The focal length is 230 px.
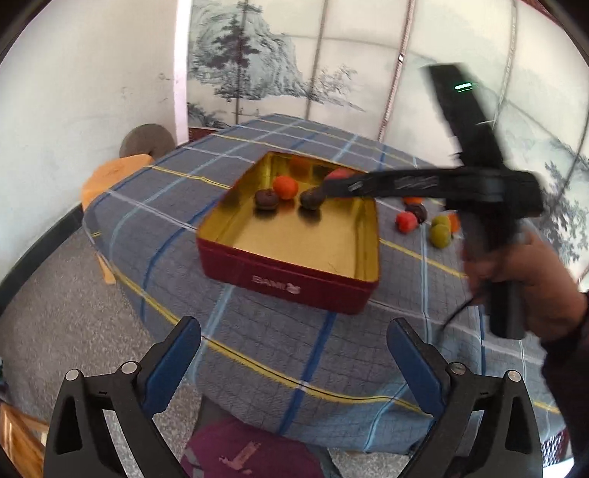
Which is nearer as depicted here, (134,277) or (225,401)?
(225,401)

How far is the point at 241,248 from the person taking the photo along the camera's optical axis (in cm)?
26.8

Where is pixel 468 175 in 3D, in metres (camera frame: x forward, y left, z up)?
(0.103, -0.100, 0.038)

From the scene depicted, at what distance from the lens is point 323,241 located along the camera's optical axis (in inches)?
11.60

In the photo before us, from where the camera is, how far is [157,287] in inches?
8.62

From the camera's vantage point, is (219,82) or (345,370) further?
(219,82)

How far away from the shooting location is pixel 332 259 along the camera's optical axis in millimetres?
273

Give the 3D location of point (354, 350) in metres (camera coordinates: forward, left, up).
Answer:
(0.191, -0.056, -0.101)

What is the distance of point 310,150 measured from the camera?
0.534 metres

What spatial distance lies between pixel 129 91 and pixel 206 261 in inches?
65.14

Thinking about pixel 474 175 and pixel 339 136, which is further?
pixel 339 136

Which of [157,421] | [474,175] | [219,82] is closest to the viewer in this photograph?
[474,175]

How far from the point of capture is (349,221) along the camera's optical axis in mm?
335

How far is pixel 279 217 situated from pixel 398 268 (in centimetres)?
17.4

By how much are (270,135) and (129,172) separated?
1.897 feet

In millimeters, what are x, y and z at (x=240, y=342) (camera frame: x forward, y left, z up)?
(194, 50, -94)

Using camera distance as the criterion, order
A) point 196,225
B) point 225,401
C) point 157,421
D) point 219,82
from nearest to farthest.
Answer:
point 225,401, point 196,225, point 157,421, point 219,82

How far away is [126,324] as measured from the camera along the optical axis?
0.716m

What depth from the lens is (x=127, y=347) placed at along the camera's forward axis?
0.650 m

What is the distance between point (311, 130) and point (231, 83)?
1025 mm

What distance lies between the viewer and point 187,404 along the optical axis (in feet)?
1.897

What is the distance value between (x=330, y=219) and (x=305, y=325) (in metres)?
0.169

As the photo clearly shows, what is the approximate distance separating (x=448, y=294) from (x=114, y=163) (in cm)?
118.0
